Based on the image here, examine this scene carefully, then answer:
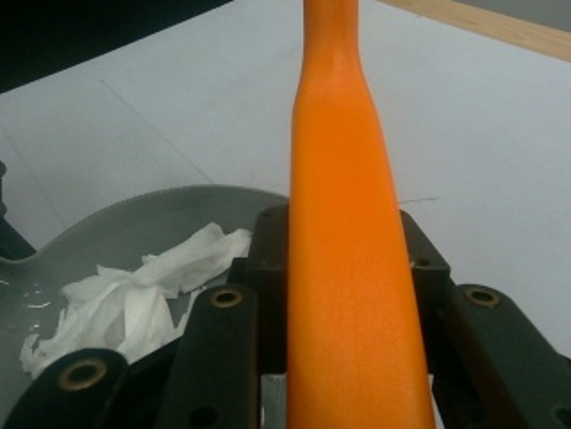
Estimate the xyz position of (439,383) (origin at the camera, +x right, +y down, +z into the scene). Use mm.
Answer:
(30, 33, 74)

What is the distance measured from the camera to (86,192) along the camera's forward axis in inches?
10.82

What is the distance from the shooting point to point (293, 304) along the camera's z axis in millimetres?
74

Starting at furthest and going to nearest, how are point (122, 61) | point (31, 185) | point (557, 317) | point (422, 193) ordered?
point (122, 61) > point (31, 185) > point (422, 193) > point (557, 317)

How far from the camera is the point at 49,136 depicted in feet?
1.05

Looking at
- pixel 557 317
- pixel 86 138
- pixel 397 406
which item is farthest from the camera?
pixel 86 138

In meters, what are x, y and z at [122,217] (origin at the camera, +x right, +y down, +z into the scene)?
(-0.087, 0.001, 0.208)

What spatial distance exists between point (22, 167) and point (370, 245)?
0.31 m

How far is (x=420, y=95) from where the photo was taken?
31.1 cm

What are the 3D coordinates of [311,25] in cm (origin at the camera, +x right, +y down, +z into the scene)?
(0.8, -5.9, 12.2)

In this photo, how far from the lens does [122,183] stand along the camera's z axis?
277 mm

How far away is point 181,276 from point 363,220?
0.15 meters

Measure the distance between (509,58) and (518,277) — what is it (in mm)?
232

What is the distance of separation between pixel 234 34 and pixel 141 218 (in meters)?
0.27

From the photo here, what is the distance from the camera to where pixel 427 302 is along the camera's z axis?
79 millimetres

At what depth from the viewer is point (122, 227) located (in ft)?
0.69

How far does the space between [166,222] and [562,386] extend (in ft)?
0.64

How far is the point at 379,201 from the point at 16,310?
18.6cm

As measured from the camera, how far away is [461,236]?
22.1 cm

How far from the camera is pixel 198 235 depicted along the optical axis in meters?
0.22

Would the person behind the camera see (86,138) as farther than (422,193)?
Yes

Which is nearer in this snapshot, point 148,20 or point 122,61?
point 122,61

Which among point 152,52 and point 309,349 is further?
point 152,52
